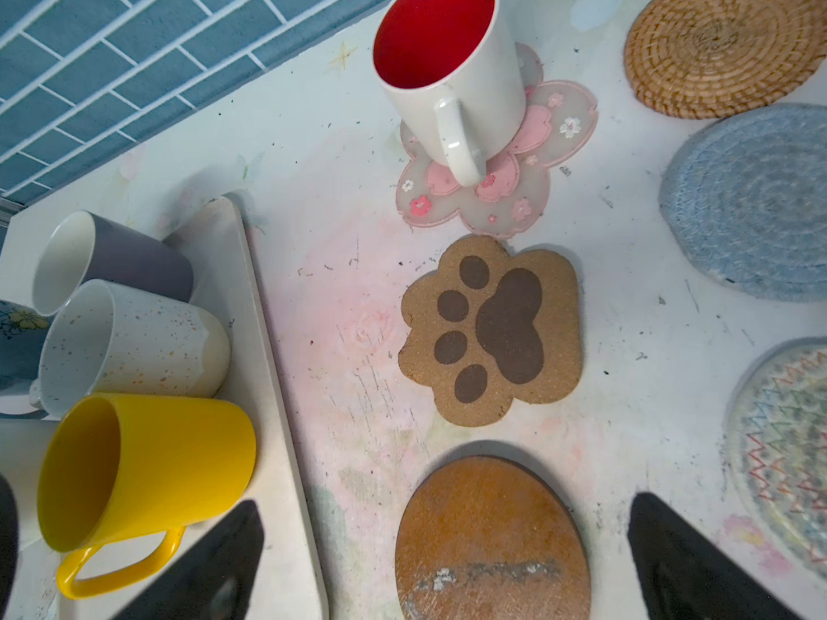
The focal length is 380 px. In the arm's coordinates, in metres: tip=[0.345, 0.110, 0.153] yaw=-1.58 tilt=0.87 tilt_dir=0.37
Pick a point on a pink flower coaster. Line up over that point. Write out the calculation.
Pink flower coaster: at (497, 208)
Going straight down, the gripper lands at: (538, 468)
Offset right in the picture ≈ -0.015 m
Offset up in the picture ≈ 0.161 m
Picture right, in the arm's axes = (cos(yaw), sin(yaw)) = (cos(-1.58), sin(-1.58)) = (-0.009, -1.000)
Picture up, in the arm's axes = (-sin(yaw), cos(yaw)) = (1.000, -0.009)
Move = offset right × picture right + offset up × picture up = -0.015 × (-0.009, -1.000) + 0.161 × (1.000, -0.009) = (0.161, 0.014) m
New position = tip + move = (0.345, 0.110) + (0.161, 0.014) = (0.506, 0.124) m
Distance to move = √(0.161² + 0.014²) = 0.162 m
Lined up before the move (within 0.02 m)? 0.162 ≥ 0.02, so no
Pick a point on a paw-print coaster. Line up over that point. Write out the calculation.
Paw-print coaster: at (490, 313)
Going straight down, the gripper lands at: (538, 468)
Offset right in the picture ≈ -0.024 m
Offset up in the picture ≈ 0.088 m
Picture right, in the arm's axes = (cos(yaw), sin(yaw)) = (cos(-1.58), sin(-1.58)) = (-0.009, -1.000)
Picture up, in the arm's axes = (-sin(yaw), cos(yaw)) = (1.000, -0.009)
Move = offset right × picture right + offset up × picture up = -0.024 × (-0.009, -1.000) + 0.088 × (1.000, -0.009) = (0.088, 0.023) m
New position = tip + move = (0.345, 0.110) + (0.088, 0.023) = (0.433, 0.133) m
Distance to move = √(0.088² + 0.023²) = 0.091 m
Lined up before the move (within 0.02 m)? 0.091 ≥ 0.02, so no
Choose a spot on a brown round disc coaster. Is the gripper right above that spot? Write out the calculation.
Brown round disc coaster: at (490, 555)
Going straight down, the gripper lands at: (538, 468)
Offset right in the picture ≈ -0.028 m
Offset up in the picture ≈ -0.042 m
Picture right, in the arm's axes = (cos(yaw), sin(yaw)) = (cos(-1.58), sin(-1.58)) = (-0.009, -1.000)
Picture up, in the arm's axes = (-sin(yaw), cos(yaw)) = (1.000, -0.009)
Move = offset right × picture right + offset up × picture up = -0.028 × (-0.009, -1.000) + (-0.042) × (1.000, -0.009) = (-0.042, 0.028) m
New position = tip + move = (0.345, 0.110) + (-0.042, 0.028) = (0.303, 0.138) m
Distance to move = √((-0.042)² + 0.028²) = 0.050 m
Lined up (within 0.02 m)? 0.050 ≥ 0.02, so no
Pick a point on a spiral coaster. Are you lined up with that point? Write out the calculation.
Spiral coaster: at (732, 35)
Going straight down, the gripper lands at: (538, 468)
Offset right in the picture ≈ 0.139 m
Offset up in the picture ≈ 0.238 m
Picture right, in the arm's axes = (cos(yaw), sin(yaw)) = (cos(-1.58), sin(-1.58)) = (-0.009, -1.000)
Picture up, in the arm's axes = (-sin(yaw), cos(yaw)) = (1.000, -0.009)
Move = offset right × picture right + offset up × picture up = 0.139 × (-0.009, -1.000) + 0.238 × (1.000, -0.009) = (0.237, -0.141) m
New position = tip + move = (0.345, 0.110) + (0.237, -0.141) = (0.582, -0.031) m
Distance to move = √(0.237² + (-0.141)²) = 0.276 m
Lined up (within 0.02 m)? 0.276 ≥ 0.02, so no
